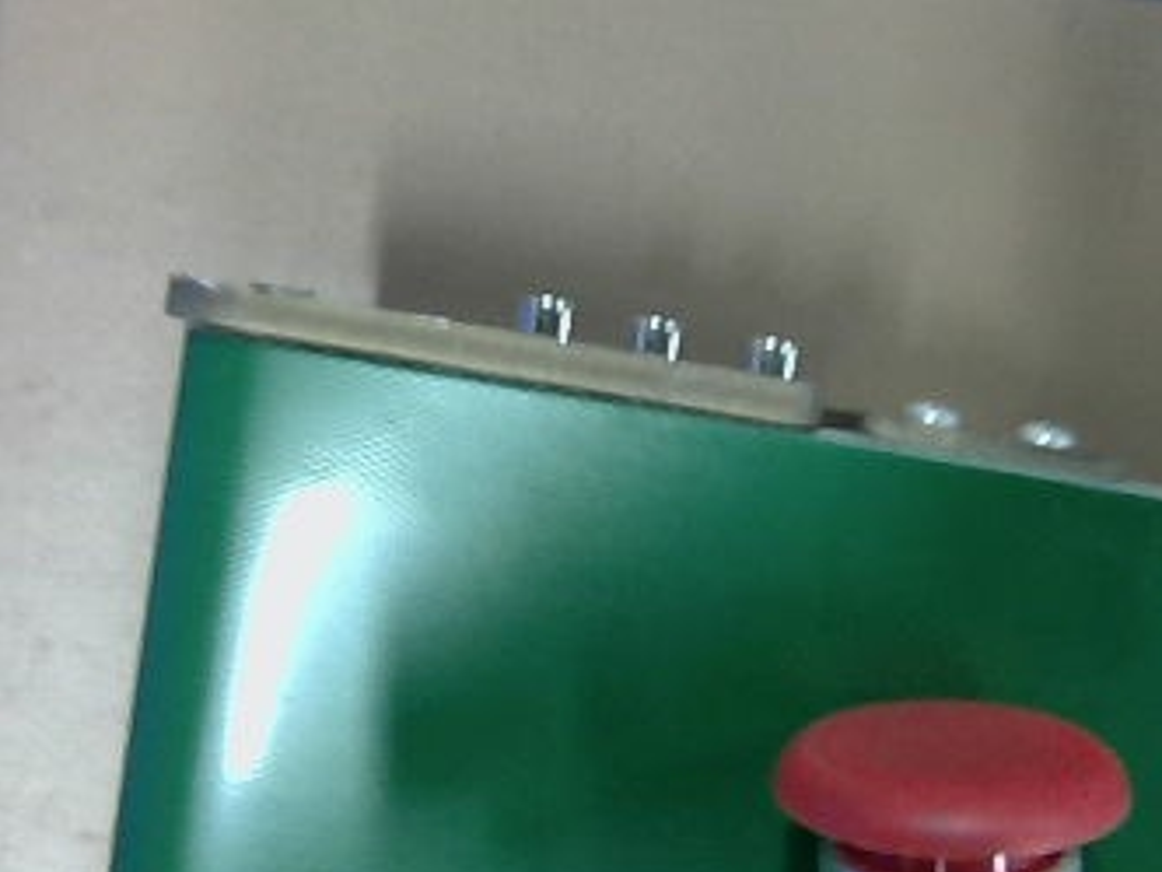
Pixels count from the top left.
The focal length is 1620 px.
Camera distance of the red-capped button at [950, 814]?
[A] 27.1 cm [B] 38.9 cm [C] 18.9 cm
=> C
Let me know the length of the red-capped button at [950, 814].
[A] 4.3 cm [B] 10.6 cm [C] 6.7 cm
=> A
